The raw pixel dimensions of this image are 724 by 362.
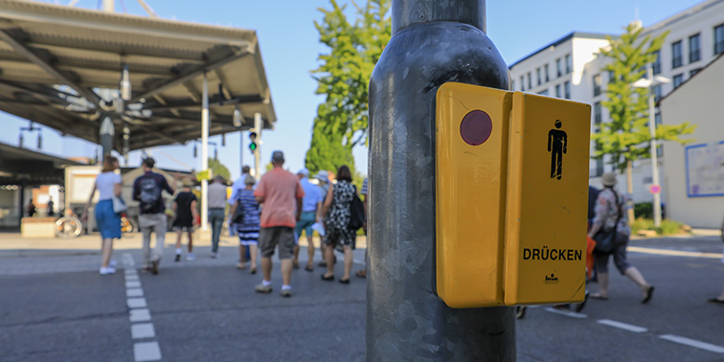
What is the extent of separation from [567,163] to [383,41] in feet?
54.7

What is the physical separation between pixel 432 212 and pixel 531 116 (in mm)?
305

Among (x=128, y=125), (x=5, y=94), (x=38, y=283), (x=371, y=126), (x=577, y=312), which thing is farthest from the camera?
(x=128, y=125)

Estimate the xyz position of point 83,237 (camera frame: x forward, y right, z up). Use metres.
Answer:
(20.55, -10.62, -2.14)

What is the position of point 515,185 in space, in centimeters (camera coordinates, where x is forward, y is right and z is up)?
(118, 34, -1)

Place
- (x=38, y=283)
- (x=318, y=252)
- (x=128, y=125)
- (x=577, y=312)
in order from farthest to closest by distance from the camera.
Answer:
(x=128, y=125)
(x=318, y=252)
(x=38, y=283)
(x=577, y=312)

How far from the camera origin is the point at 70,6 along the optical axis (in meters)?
16.5

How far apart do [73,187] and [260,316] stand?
2101 cm

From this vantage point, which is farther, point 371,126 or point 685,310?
point 685,310

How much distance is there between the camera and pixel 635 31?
86.3 ft

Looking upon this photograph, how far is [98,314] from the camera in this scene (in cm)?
543

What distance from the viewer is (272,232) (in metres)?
6.98

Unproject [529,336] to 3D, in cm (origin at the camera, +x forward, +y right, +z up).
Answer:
(466, 145, -135)

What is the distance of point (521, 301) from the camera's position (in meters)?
1.17

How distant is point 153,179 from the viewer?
915 cm

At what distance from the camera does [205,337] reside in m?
4.54

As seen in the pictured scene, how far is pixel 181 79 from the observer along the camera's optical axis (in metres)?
22.1

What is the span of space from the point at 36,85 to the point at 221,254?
18.1 metres

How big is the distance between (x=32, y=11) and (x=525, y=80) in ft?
179

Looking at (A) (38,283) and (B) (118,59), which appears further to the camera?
(B) (118,59)

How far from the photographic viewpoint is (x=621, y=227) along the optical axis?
6.64 metres

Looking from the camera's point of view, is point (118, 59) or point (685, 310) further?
point (118, 59)

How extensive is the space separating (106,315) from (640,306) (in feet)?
19.0
